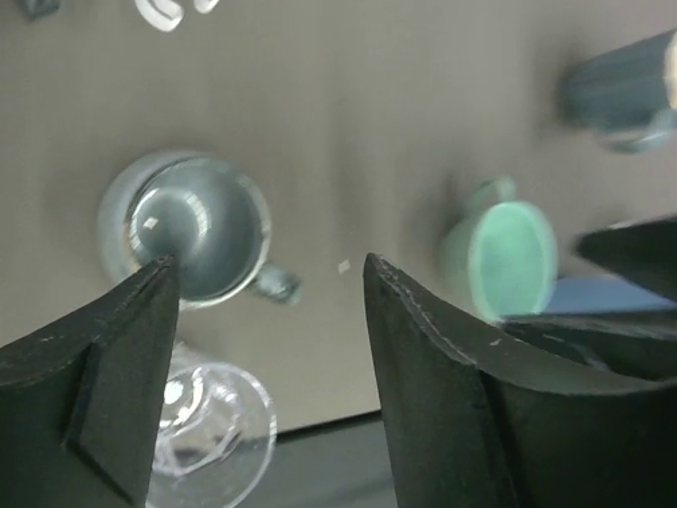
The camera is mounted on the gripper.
If someone looks at this photo as it is, which side, right or left, should they search for the mint-green mug?
Answer: Right
Turning the camera which way, right or left, would succeed in moving the mint-green mug toward the centre of the frame?
Answer: Right
